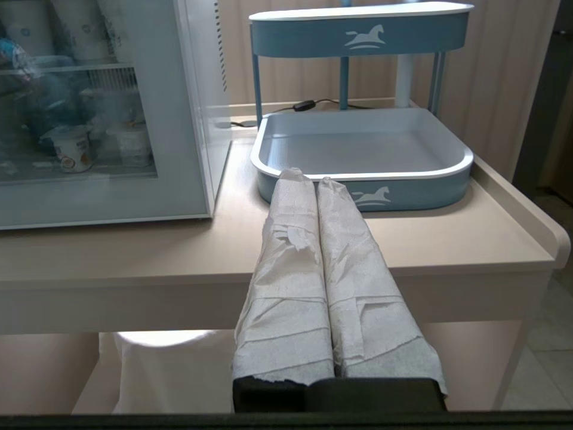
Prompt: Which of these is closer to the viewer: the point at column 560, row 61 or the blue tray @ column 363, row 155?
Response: The closer one is the blue tray @ column 363, row 155.

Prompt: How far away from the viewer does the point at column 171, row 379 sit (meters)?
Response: The camera is 0.710 m from the point at column 171, row 379.

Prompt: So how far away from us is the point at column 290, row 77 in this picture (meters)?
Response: It's 1.007 m away.

